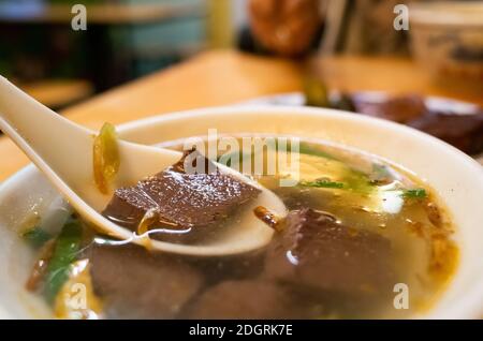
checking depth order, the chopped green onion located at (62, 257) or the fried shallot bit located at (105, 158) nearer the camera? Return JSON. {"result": "chopped green onion"}
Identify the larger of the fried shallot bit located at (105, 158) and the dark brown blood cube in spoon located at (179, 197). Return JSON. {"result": "dark brown blood cube in spoon"}
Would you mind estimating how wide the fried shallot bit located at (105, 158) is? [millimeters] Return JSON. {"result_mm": 7}
